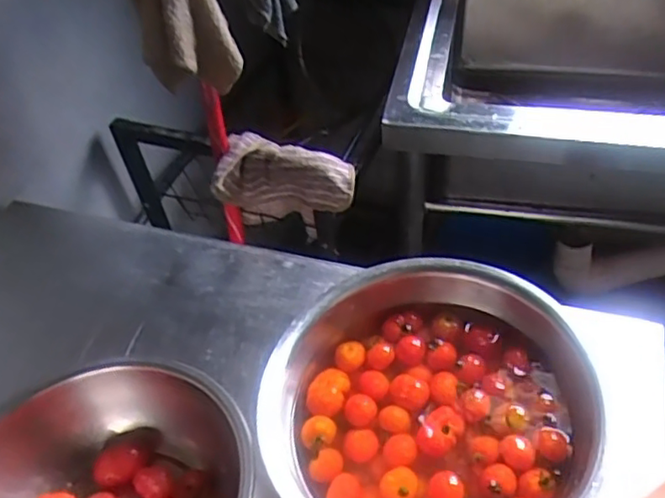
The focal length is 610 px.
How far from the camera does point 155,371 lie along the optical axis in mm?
504

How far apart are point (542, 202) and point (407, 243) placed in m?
0.241

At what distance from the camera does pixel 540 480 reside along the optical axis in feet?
1.426

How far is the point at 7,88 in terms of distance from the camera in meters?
0.784

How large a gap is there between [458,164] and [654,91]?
0.484 meters

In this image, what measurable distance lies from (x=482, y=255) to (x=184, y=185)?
0.628 m

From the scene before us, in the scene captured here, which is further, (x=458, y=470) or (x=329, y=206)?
(x=329, y=206)

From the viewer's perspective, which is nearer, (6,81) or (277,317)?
(277,317)

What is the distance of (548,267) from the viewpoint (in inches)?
53.50

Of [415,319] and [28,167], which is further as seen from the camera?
[28,167]

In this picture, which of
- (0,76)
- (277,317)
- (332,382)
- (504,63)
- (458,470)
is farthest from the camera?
(504,63)

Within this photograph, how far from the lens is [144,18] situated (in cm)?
65.9

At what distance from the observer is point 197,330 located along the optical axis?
24.44 inches

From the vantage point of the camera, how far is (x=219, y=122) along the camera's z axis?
796 mm

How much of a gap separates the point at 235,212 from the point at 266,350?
341 millimetres

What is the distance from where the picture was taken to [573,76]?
3.959ft

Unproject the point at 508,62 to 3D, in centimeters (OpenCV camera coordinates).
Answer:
(36.5, -38.8, 122.6)

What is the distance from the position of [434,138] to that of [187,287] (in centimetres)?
37.2

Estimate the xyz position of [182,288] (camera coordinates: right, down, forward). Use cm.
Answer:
(-15.4, 4.0, 66.4)

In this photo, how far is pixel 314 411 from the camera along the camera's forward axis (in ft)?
1.614

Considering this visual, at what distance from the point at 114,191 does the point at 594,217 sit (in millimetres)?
760

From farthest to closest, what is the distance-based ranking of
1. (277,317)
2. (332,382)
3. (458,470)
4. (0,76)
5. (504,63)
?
(504,63), (0,76), (277,317), (332,382), (458,470)

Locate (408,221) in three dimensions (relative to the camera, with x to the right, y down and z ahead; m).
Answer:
(0.129, -0.047, 1.032)
